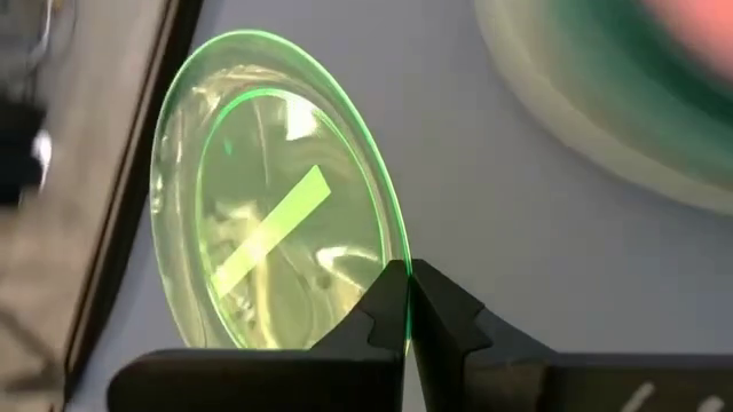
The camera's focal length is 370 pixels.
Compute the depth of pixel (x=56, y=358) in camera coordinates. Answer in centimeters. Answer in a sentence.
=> I'd say 28.6 centimetres.
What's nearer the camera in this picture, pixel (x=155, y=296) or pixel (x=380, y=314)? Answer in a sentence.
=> Pixel (x=380, y=314) is the nearer one.
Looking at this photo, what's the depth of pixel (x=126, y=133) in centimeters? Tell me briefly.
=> 29.0 centimetres.
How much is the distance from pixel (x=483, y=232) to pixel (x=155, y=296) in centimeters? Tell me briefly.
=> About 23.9 centimetres apart.
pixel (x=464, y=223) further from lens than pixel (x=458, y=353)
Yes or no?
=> Yes
